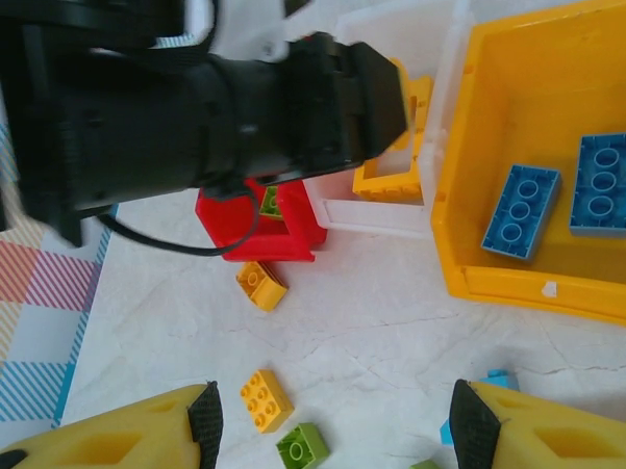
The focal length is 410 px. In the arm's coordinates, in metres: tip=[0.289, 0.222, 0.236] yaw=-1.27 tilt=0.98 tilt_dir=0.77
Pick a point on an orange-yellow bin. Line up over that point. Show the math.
Orange-yellow bin: pixel (500, 282)
Spot straight below the gripper: (529, 405)
Error right in the picture ≈ 0.004 m
Error up in the picture ≈ 0.072 m
Picture right, in the arm's axes = (cos(yaw), sin(yaw)) = (cos(-1.27), sin(-1.27)) = (0.296, -0.955)
Picture up, in the arm's axes = (-sin(yaw), cos(yaw)) = (0.955, 0.296)
Move = error right × picture right + error up × picture up = 0.004 × (0.296, -0.955) + 0.072 × (0.955, 0.296) = (0.070, 0.017) m
Goal = tip + move = (0.289, 0.222) + (0.070, 0.017) = (0.359, 0.239) m
Distance to move = √(0.070² + 0.017²) = 0.072 m
Lined up already (within 0.02 m)? 0.072 ≥ 0.02, so no
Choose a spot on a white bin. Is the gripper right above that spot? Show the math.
White bin: pixel (370, 215)
Spot straight below the gripper: (529, 405)
Error right in the picture ≈ -0.086 m
Error up in the picture ≈ 0.144 m
Picture right, in the arm's axes = (cos(yaw), sin(yaw)) = (cos(-1.27), sin(-1.27)) = (0.296, -0.955)
Picture up, in the arm's axes = (-sin(yaw), cos(yaw)) = (0.955, 0.296)
Move = error right × picture right + error up × picture up = -0.086 × (0.296, -0.955) + 0.144 × (0.955, 0.296) = (0.112, 0.125) m
Goal = tip + move = (0.289, 0.222) + (0.112, 0.125) = (0.401, 0.347) m
Distance to move = √(0.112² + 0.125²) = 0.168 m
Lined up (within 0.02 m)? 0.168 ≥ 0.02, so no
